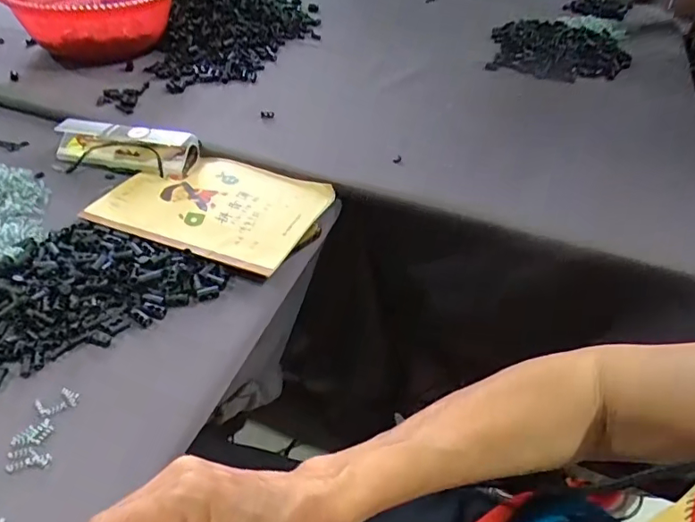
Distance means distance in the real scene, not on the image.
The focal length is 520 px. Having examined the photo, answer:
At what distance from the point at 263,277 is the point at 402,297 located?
242 millimetres

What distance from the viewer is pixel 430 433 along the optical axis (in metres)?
0.31

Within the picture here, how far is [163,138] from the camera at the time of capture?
1.854 feet

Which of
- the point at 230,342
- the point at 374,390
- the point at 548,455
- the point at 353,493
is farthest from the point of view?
the point at 374,390

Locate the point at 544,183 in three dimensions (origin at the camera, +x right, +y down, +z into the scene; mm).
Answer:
(407, -160, 1073)

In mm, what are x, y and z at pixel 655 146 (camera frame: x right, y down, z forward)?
(621, -232, 1047)

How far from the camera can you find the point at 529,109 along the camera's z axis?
866 millimetres

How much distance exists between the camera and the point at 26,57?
2.455 ft

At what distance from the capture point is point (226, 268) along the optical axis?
1.499ft

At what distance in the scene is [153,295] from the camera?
0.43 m

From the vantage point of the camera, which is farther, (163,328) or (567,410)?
(163,328)

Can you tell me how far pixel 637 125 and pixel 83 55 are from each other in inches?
37.65

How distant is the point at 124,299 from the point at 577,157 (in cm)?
87.3

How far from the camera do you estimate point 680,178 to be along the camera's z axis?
3.656ft

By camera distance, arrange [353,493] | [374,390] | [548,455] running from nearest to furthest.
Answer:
[353,493], [548,455], [374,390]

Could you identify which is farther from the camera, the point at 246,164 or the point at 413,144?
the point at 413,144

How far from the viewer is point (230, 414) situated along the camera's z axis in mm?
752

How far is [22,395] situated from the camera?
1.198ft

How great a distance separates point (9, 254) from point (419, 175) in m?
0.91

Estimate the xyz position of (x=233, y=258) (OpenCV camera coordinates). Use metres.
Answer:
(-0.101, -0.002, 0.462)

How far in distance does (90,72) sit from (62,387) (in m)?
0.52

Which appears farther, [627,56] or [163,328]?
[627,56]

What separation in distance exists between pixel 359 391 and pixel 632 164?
723 mm
